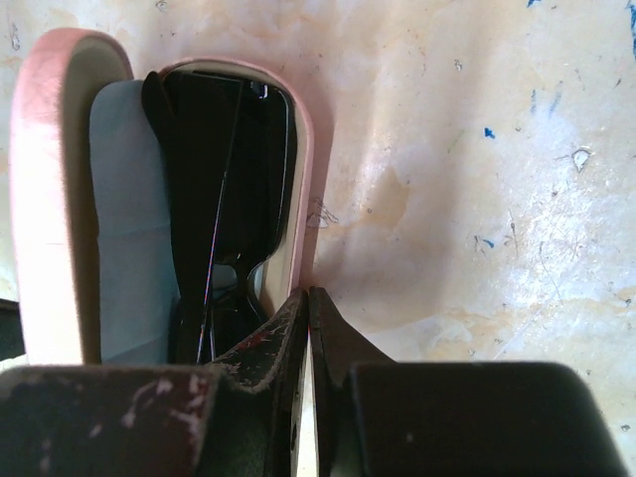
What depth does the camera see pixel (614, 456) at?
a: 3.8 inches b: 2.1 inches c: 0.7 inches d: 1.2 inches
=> d
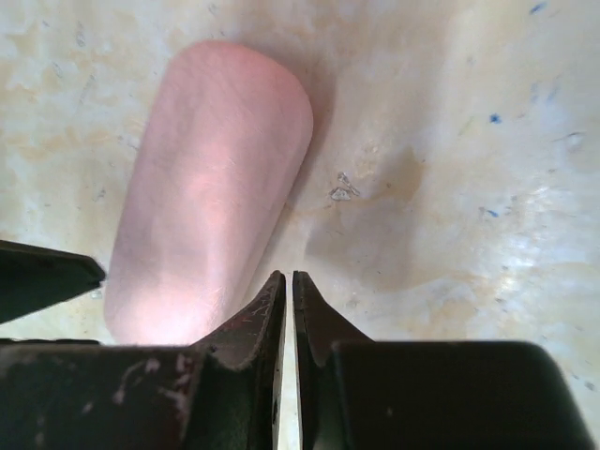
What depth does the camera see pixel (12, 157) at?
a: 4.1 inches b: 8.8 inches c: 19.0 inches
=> b
